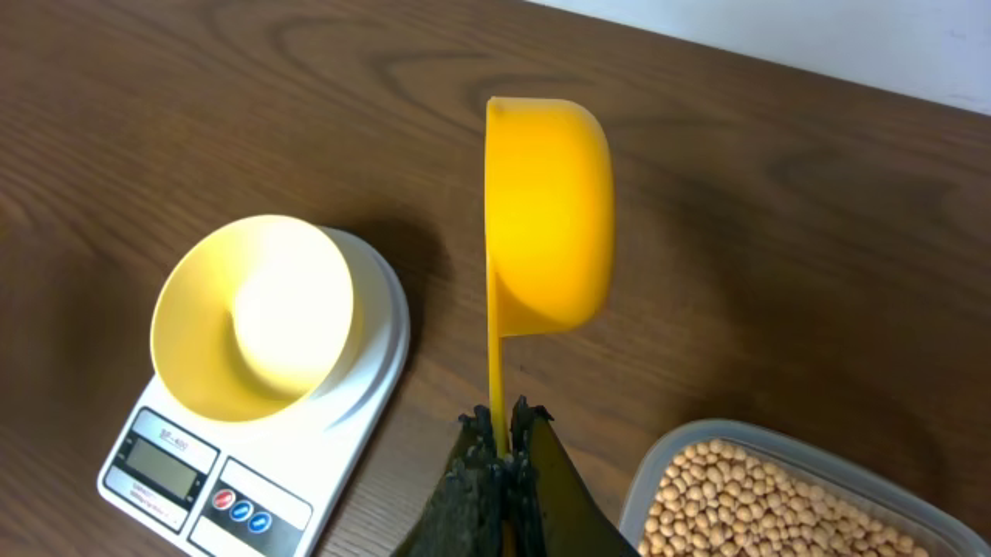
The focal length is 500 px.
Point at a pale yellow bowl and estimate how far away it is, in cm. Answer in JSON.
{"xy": [256, 331], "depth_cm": 31.7}
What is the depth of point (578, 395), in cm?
32.4
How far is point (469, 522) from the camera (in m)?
0.065
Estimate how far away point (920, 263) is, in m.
0.329
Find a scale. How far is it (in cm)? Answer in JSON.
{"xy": [233, 486], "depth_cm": 30.8}
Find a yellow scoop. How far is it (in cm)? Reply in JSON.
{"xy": [548, 177], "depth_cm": 10.6}
